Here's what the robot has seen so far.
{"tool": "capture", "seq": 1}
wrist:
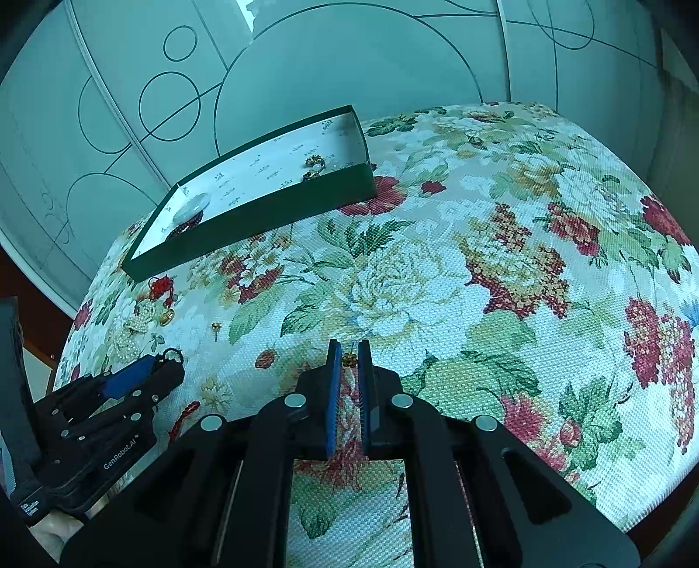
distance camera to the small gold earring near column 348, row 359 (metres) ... 0.141
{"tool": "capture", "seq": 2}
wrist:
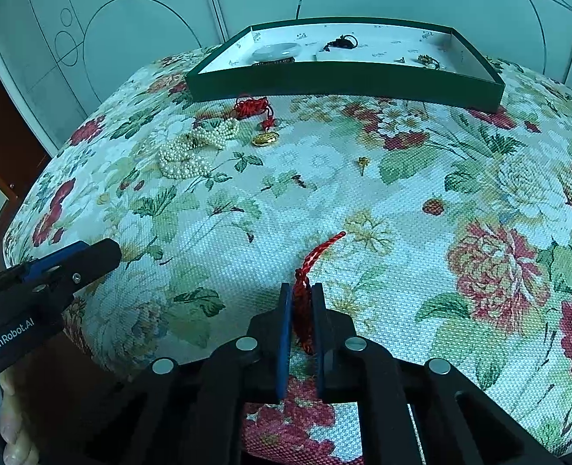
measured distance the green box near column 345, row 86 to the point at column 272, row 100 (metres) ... 0.073
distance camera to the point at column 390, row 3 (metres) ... 0.303
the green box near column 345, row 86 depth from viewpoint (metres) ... 0.219
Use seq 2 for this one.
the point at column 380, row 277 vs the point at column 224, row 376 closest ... point at column 224, row 376
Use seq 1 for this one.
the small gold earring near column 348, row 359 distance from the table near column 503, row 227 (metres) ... 0.136
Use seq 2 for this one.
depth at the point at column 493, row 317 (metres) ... 0.103
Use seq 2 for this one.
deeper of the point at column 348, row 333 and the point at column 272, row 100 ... point at column 272, row 100
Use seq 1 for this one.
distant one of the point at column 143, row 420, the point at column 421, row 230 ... point at column 421, row 230
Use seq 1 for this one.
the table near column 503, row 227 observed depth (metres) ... 0.164
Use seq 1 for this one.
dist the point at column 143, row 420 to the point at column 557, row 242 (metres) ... 0.277
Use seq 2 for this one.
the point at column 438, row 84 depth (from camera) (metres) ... 0.185
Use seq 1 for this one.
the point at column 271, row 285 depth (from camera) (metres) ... 0.195
